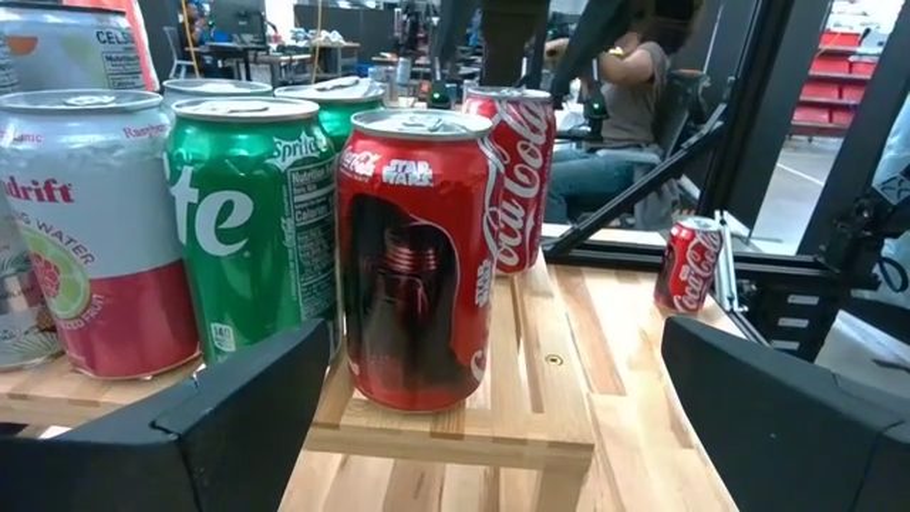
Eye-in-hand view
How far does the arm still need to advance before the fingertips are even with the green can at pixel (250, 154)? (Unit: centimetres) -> 6.6 centimetres ahead.
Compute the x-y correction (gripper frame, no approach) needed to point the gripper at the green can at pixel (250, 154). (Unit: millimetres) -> It's 82 millimetres to the left and 36 millimetres up.
